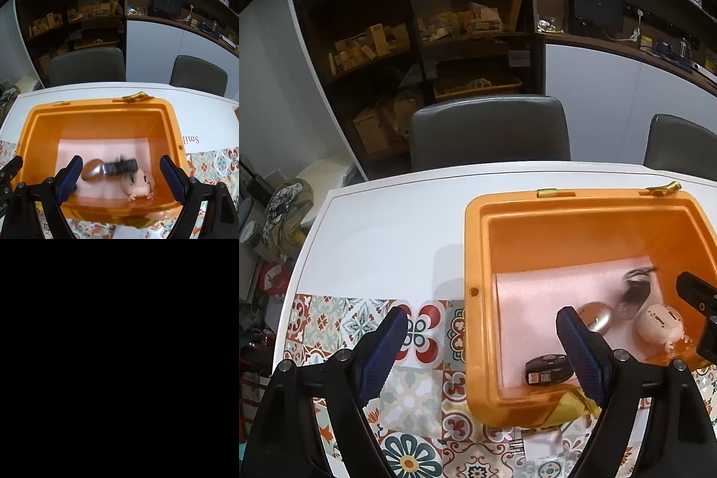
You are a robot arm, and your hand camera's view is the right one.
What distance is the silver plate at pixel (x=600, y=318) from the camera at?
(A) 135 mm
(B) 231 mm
(B) 231 mm
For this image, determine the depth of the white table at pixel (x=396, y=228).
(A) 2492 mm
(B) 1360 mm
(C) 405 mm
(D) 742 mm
(C) 405 mm
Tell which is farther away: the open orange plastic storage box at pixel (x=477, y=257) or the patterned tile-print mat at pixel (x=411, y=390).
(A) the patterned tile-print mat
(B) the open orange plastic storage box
(A) the patterned tile-print mat
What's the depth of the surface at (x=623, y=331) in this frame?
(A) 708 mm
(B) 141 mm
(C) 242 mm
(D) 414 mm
(C) 242 mm
